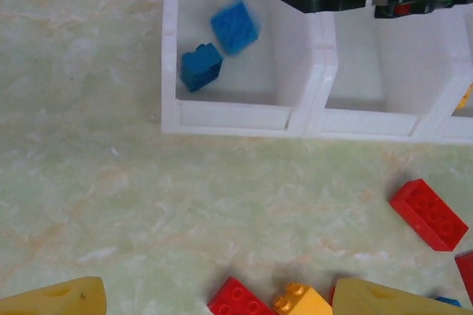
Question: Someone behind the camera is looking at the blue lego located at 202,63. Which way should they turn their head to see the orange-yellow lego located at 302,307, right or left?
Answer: Right

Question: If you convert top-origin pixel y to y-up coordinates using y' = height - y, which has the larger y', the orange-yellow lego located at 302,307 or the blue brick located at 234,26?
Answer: The blue brick

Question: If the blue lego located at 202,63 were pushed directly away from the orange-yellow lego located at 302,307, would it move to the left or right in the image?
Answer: Left

